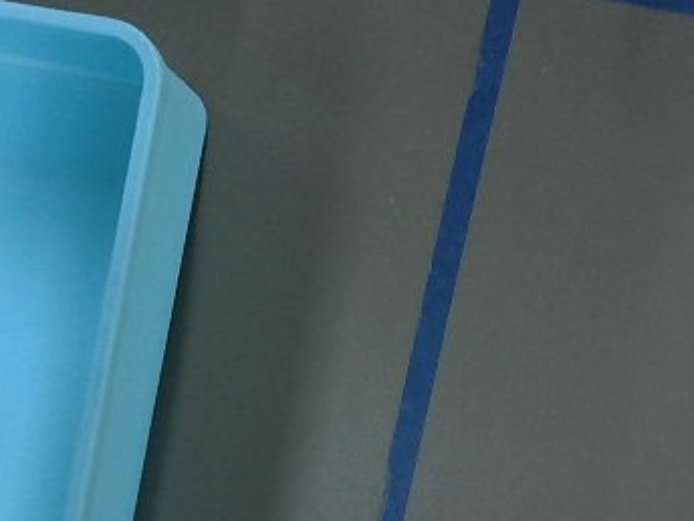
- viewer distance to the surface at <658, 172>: 334 mm
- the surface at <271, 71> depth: 338 mm
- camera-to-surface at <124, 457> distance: 308 mm
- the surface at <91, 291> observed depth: 346 mm
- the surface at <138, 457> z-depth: 337 mm
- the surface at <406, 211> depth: 340 mm
